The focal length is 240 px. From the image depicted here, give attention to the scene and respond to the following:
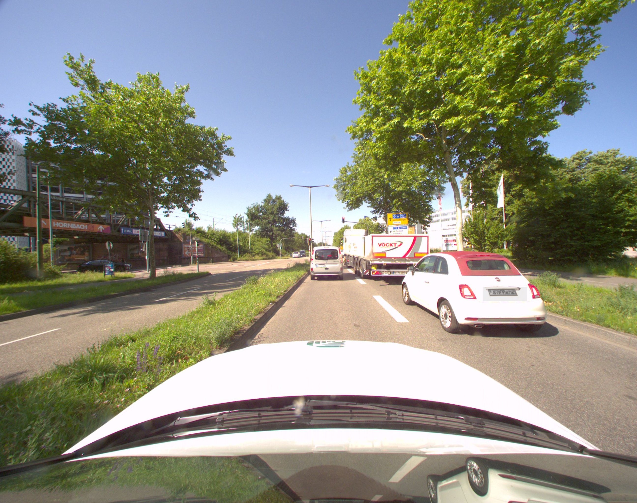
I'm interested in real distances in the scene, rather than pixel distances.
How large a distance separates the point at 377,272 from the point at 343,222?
21564 mm

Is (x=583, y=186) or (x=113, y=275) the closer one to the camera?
(x=583, y=186)

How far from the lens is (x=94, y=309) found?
7.93 metres

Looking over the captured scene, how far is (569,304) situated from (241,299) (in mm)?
7632

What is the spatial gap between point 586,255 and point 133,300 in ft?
73.8

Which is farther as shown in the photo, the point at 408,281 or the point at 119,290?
the point at 119,290

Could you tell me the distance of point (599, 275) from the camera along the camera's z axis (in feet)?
35.0

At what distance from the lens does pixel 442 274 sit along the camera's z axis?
4.82 m

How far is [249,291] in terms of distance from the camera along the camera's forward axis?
744 centimetres

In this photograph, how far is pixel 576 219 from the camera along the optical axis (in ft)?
42.4

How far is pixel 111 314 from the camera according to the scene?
6.94m

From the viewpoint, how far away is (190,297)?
9.02 meters

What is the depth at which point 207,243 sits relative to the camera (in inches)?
1916

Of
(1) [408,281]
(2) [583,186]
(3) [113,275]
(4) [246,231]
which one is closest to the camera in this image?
(1) [408,281]

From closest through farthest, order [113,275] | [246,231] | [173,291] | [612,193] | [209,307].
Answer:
[209,307]
[173,291]
[612,193]
[113,275]
[246,231]

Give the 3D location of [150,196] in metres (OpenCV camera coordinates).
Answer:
(-11.07, -3.42, 15.34)

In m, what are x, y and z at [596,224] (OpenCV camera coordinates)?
(14.32, -1.32, 12.47)

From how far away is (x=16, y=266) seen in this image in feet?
53.4

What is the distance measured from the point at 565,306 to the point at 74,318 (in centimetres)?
1238

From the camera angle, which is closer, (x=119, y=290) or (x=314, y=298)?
(x=314, y=298)

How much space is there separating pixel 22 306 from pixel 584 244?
2414 centimetres

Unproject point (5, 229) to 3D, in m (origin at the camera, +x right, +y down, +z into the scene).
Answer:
(-33.34, -2.12, 24.99)

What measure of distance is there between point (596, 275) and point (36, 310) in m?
21.8
